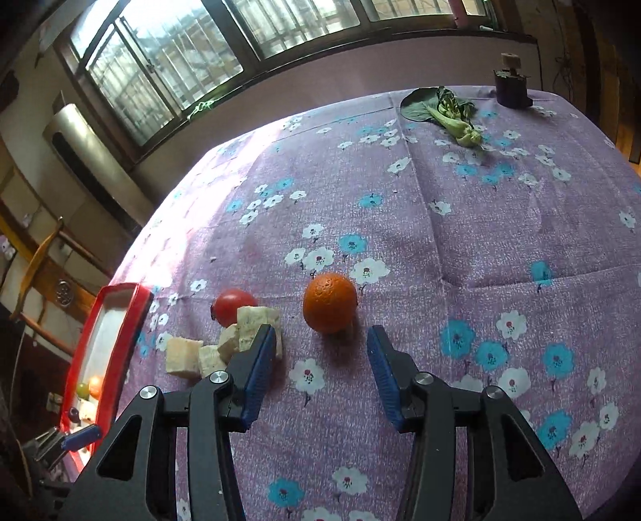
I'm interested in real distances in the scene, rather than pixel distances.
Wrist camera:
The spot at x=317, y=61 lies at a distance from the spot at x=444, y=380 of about 46 inches.
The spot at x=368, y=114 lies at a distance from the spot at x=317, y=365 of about 15 inches.
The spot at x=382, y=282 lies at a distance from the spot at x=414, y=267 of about 1 inch.
